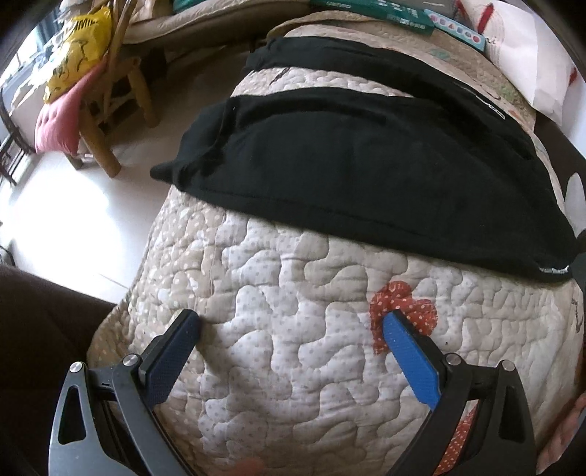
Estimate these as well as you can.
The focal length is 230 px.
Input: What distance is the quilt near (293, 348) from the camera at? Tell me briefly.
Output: The quilt near (293, 348) sits about 3.9in away.
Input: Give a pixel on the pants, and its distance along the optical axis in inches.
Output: (366, 172), 5.4in
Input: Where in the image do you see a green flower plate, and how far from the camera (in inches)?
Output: I don't see any green flower plate in this image.
